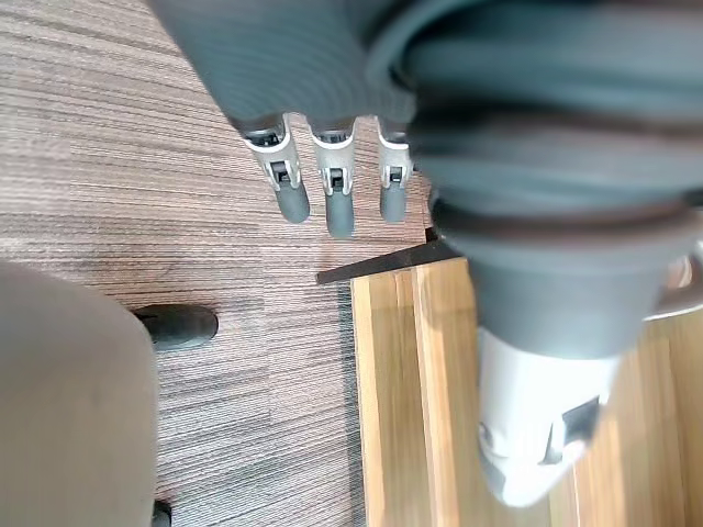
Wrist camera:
what depth is the wooden board near 408,418 at
Answer in cm. Roughly is fine.
The depth is 57 cm.
How far off is the wooden board near 408,418 from the point at 267,91, in cm? Roughly is fine.
About 58 cm.
In this photo, does the point at 430,444 lie less than 30 cm from the point the shot was taken from? Answer yes or no.
no
